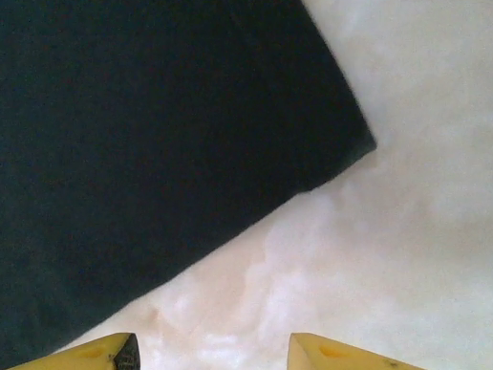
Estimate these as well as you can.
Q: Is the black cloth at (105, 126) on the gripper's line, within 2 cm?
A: No.
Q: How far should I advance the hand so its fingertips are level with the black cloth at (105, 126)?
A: 3.5 in.
